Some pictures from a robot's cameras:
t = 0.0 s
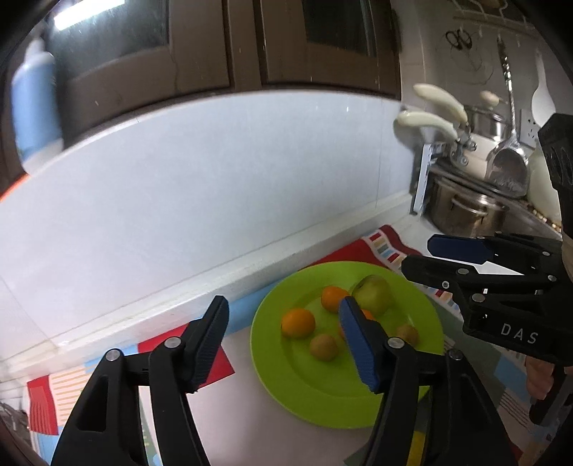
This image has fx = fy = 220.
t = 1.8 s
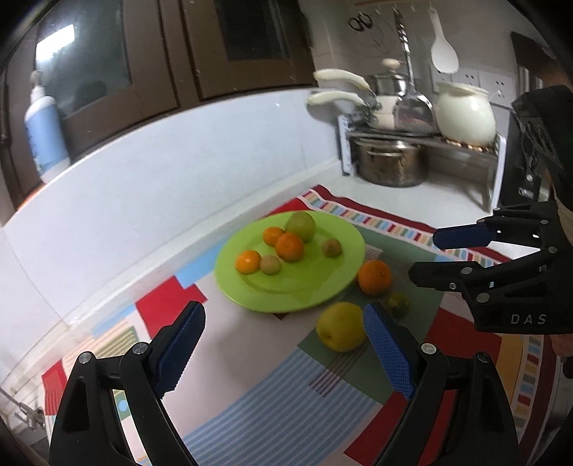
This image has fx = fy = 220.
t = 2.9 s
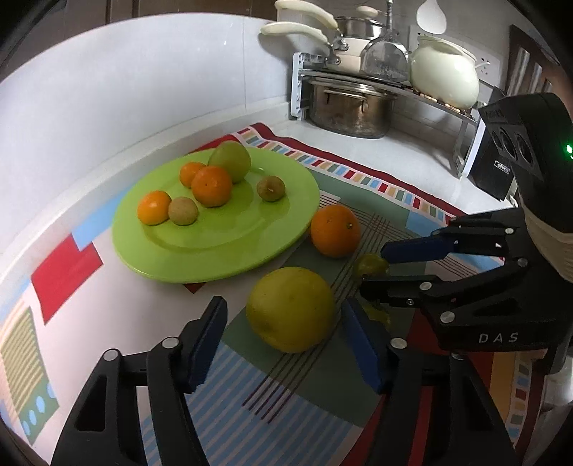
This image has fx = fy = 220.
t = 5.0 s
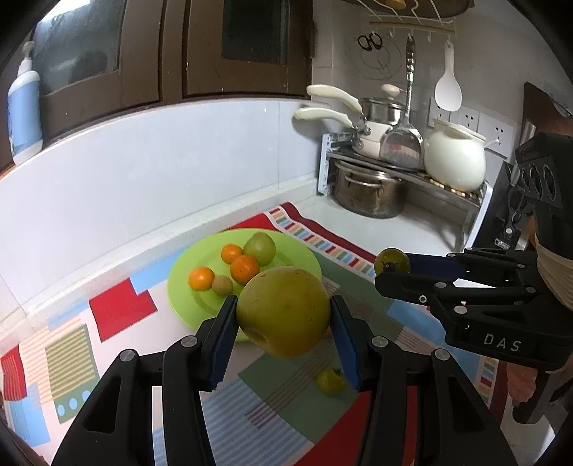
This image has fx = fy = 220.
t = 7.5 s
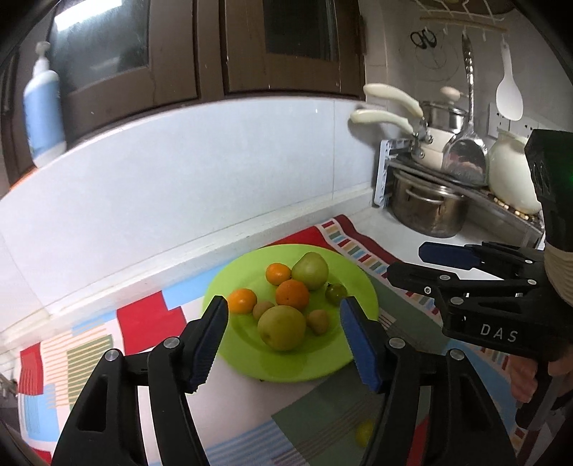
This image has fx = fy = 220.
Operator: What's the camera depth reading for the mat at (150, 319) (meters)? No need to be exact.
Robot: ~0.25 metres
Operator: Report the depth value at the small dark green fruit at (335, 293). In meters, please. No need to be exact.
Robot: ~0.26 metres
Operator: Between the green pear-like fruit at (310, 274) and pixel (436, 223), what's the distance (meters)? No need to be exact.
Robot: ~0.30 metres
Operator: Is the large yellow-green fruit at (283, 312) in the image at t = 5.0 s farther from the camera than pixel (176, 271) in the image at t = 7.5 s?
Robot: No
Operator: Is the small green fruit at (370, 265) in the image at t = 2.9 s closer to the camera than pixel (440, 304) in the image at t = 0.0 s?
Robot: Yes
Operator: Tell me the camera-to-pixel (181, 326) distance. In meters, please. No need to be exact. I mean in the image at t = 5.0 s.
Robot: ~0.25 metres
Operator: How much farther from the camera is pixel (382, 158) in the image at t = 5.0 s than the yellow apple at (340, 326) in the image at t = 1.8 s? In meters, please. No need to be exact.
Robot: 0.24 metres
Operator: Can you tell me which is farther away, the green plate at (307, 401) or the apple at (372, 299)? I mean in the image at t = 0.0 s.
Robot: The apple
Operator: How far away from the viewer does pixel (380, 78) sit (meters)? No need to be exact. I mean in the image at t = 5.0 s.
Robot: ~0.41 metres
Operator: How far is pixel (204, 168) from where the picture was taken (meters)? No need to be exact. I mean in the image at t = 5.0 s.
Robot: ~0.34 metres
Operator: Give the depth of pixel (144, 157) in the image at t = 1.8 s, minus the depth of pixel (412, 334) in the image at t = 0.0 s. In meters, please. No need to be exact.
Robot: 0.07 metres
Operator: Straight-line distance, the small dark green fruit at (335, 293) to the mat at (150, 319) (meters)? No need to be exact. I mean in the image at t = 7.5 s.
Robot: ~0.25 metres
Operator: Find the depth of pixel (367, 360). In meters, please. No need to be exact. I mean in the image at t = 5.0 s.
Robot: ~0.07 metres
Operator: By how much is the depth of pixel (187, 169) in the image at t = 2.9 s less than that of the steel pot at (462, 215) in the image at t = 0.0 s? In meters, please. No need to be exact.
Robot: 0.09 metres
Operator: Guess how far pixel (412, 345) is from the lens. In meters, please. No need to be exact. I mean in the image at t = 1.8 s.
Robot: ~0.07 metres
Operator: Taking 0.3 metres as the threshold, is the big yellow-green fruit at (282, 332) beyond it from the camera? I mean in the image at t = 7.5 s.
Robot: No
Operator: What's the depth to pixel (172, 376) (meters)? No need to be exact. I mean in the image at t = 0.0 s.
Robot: ~0.05 metres
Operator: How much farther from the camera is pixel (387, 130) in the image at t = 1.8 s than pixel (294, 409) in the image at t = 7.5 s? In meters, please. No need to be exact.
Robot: 0.25 metres
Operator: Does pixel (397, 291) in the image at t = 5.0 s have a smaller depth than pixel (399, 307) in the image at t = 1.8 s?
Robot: Yes
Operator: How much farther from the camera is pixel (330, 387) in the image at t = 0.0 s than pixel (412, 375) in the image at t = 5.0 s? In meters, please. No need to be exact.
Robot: 0.12 metres
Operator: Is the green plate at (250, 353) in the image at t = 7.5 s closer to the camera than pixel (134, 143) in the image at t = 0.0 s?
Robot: No
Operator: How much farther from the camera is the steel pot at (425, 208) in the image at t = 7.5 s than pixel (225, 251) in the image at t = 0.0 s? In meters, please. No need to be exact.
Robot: 0.11 metres
